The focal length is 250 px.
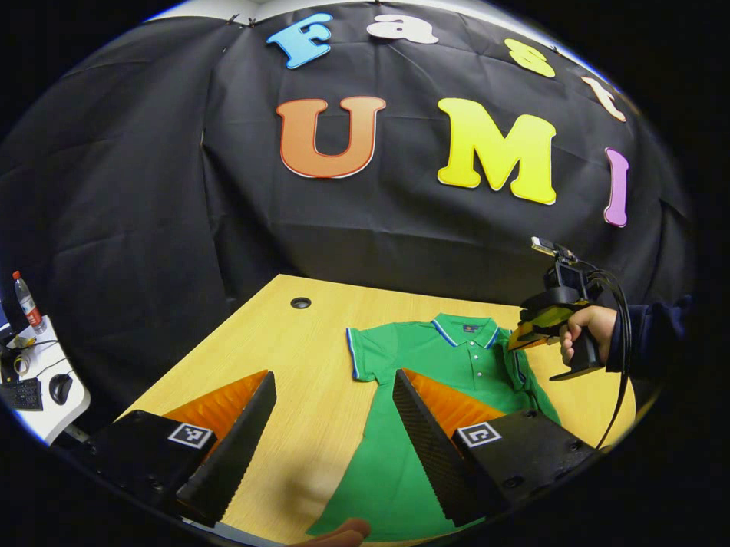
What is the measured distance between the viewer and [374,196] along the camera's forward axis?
0.600 m

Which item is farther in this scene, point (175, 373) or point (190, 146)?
point (190, 146)

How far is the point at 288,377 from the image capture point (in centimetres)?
36.6

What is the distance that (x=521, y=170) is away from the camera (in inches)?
19.19

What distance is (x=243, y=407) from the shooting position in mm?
93

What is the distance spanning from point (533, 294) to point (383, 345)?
0.508 metres

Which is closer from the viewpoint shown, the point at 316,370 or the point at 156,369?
the point at 316,370

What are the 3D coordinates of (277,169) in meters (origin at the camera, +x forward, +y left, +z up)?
(0.608, 0.241, 0.340)

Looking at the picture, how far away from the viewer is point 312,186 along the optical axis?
613 millimetres

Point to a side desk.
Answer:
(64, 414)

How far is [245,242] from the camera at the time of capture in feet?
2.311

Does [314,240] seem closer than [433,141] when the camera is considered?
No

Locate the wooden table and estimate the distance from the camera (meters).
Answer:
[279,357], 0.410 meters

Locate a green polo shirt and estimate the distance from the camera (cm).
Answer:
(457,357), 43.8 cm

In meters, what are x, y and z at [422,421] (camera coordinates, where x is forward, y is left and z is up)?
(0.093, -0.029, -0.077)

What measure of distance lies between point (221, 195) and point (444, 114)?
0.696m

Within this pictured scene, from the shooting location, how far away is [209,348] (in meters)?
0.398

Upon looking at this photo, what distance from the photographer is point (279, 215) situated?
0.649 m

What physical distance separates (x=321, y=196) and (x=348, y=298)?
316 millimetres

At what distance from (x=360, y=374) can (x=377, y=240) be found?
387mm
